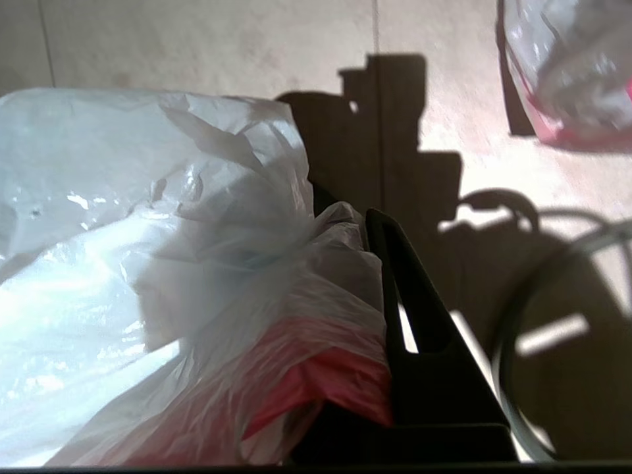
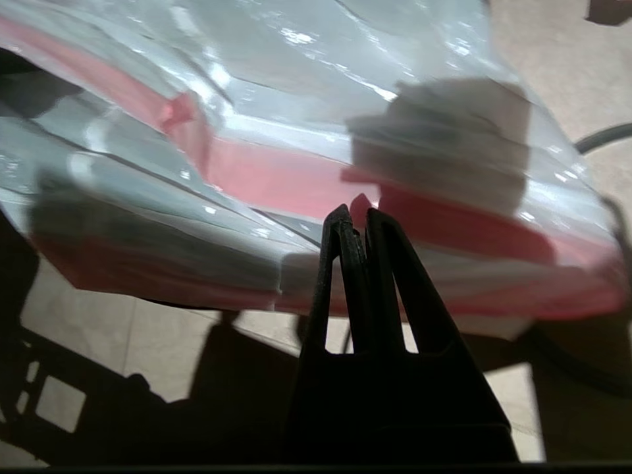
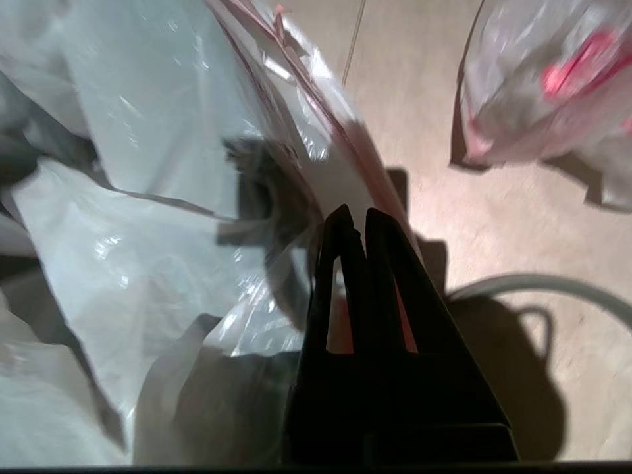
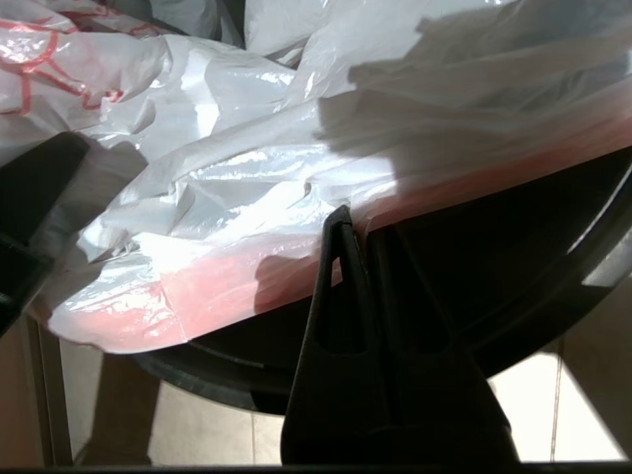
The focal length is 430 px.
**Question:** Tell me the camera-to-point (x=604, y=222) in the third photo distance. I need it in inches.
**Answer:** 13.4 inches.

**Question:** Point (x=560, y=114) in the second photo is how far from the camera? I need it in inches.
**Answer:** 15.1 inches.

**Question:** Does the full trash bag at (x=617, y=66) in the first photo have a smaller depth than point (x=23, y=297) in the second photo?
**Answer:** Yes.

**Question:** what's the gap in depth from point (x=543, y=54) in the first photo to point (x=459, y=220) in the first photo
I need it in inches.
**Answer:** 2.8 inches.

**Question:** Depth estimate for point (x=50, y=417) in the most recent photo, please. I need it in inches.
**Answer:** 22.8 inches.

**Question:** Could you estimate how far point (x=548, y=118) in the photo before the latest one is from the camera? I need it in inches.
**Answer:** 7.7 inches.

